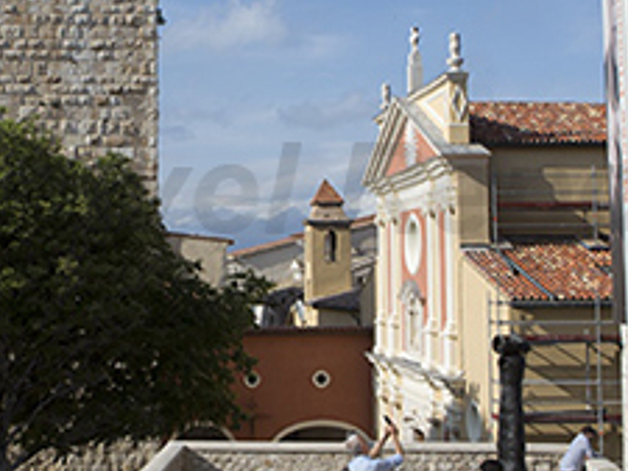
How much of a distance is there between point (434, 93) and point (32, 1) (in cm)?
1032

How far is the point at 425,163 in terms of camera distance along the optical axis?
1083 inches

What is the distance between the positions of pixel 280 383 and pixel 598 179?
30.7ft

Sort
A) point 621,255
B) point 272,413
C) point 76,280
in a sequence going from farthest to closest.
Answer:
1. point 272,413
2. point 76,280
3. point 621,255

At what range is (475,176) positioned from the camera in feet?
83.9

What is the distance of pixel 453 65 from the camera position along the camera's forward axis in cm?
2623

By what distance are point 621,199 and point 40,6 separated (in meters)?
13.4

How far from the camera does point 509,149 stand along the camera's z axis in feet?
87.5

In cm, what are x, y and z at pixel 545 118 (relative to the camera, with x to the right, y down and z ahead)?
(553, -285, 2765)

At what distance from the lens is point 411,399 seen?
91.5ft

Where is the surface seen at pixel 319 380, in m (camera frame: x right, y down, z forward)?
(0.10, 3.84, 29.93)

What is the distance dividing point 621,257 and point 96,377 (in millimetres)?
9309

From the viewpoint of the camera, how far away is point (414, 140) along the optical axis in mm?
28884

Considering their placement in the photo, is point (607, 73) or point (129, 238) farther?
point (129, 238)

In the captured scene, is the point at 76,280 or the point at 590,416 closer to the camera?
the point at 76,280

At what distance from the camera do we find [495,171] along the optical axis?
26542 millimetres

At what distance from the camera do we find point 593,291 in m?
23.2

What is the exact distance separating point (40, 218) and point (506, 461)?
8539mm

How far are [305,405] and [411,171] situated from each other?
6.71 m

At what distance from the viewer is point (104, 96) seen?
2212 cm

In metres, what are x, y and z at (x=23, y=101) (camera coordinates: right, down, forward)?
(-5.85, -2.70, 21.89)

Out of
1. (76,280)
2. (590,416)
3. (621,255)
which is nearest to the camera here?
(621,255)

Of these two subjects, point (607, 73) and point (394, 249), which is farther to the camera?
point (394, 249)
